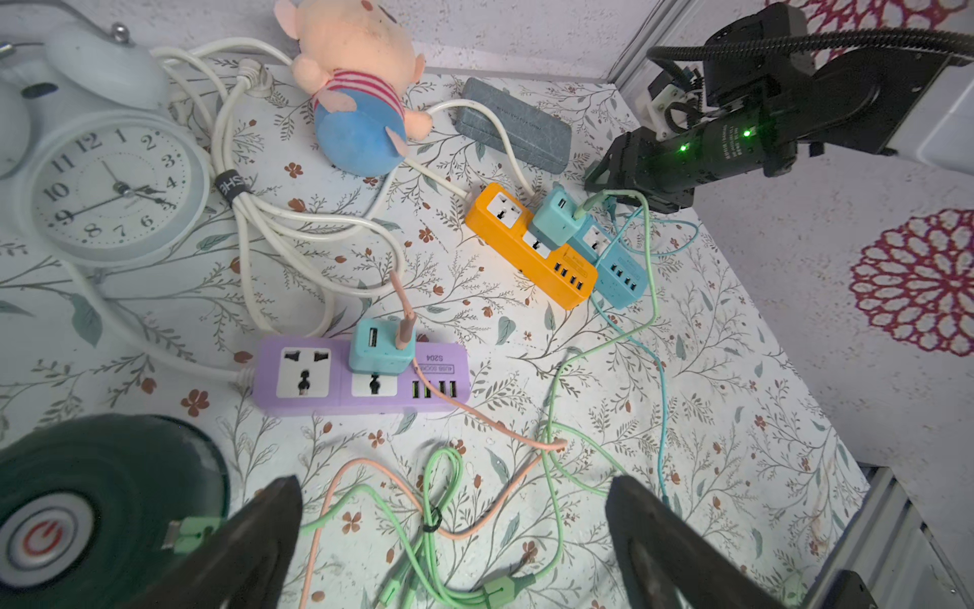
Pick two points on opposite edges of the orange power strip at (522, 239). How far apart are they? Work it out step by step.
Actual span ≈ 15.5 cm
Edge pixels: (476, 199), (588, 297)
Span in the image = √((588 − 476)² + (297 − 199)²) = 149 px
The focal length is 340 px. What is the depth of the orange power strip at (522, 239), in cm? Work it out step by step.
Distance from the camera = focal length × actual span / span in the image = 340 × 15.5 / 149 = 35.4 cm
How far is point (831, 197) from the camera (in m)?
0.497
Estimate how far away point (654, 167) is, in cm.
38.9
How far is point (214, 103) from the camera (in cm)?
30.4
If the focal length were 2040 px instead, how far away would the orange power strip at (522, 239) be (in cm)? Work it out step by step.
Distance from the camera = focal length × actual span / span in the image = 2040 × 15.5 / 149 = 212.2 cm
